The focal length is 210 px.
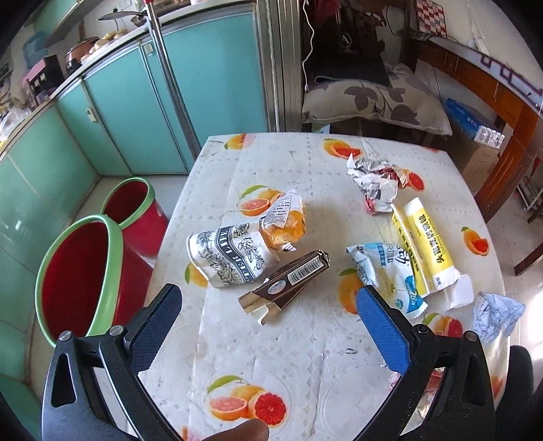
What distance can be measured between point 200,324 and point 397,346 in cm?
19.5

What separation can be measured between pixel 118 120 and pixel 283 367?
3.597 feet

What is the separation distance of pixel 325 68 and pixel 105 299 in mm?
840

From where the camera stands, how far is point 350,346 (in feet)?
0.564

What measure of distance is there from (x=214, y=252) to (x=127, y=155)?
107.3 cm

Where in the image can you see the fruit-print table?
(278,360)

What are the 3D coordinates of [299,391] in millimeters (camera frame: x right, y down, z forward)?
(31, 163, 152)

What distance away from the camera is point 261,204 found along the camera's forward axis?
0.285 m

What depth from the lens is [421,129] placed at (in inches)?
18.76

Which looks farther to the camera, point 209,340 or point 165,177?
point 165,177

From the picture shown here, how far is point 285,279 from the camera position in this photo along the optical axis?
0.177 meters

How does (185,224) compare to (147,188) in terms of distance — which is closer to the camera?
(185,224)

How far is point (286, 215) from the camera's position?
0.704 ft

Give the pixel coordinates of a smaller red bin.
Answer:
(136, 210)

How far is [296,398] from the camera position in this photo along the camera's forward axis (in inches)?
5.81

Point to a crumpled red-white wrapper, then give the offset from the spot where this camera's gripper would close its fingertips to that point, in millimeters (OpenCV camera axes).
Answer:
[373, 183], offset (129, -82, 95)

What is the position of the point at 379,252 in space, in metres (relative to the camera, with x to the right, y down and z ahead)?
(0.126, 0.033, 0.208)

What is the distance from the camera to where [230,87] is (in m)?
0.569

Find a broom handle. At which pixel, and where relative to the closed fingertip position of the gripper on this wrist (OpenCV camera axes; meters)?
(170, 85), offset (-0.275, -0.424, 0.318)

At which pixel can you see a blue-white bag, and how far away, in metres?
[387,275], 0.202 metres

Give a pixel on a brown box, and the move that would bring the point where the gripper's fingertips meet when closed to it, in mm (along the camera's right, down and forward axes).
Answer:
(288, 282), offset (19, 17, 48)

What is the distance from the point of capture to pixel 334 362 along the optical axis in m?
0.165

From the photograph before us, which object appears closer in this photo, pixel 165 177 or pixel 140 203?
pixel 140 203
